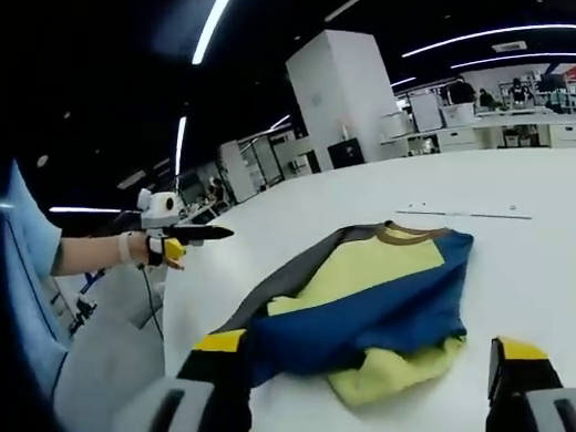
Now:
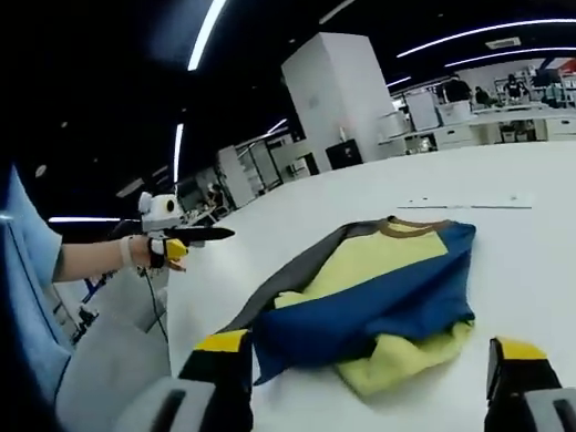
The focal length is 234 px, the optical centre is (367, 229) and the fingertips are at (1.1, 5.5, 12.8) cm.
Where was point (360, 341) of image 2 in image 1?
[350, 353]
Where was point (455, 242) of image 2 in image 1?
[452, 251]
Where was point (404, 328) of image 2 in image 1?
[395, 341]
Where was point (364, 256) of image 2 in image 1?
[360, 262]
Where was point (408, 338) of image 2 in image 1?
[397, 351]
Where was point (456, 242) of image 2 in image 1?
[453, 251]
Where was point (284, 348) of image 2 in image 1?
[275, 354]
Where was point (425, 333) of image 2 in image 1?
[416, 347]
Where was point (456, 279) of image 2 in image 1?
[451, 291]
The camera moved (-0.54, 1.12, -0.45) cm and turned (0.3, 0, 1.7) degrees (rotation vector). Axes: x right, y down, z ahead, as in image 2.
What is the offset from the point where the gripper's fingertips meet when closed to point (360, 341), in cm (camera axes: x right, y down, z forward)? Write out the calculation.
Match in image 1: (350, 353)
Lens distortion: too large to triangulate
Depth by eye ≈ 18.1 cm
Right of the camera ≈ -0.6 cm
Down from the camera ≈ 9.4 cm
From the fingertips = (right, down, depth) - fingertips = (-0.6, 9.4, 18.1) - (1.1, 5.5, 12.8) = (-1.7, 3.9, 5.3) cm
Would the fingertips close on that exact spot? no
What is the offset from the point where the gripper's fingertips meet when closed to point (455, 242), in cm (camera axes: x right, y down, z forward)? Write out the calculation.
Match in image 1: (452, 251)
Lens distortion: small
With the camera's turn undone = (452, 251) rotated by (-0.3, 0, -1.7) degrees = (453, 250)
Disparity in y = 250 - 242 = 8 px, too small to triangulate
Depth by eye ≈ 32.0 cm
Right of the camera ≈ 12.7 cm
Down from the camera ≈ 1.8 cm
From the fingertips = (right, down, depth) - fingertips = (12.7, 1.8, 32.0) - (1.1, 5.5, 12.8) = (11.6, -3.7, 19.2) cm
Would the fingertips close on that exact spot? no
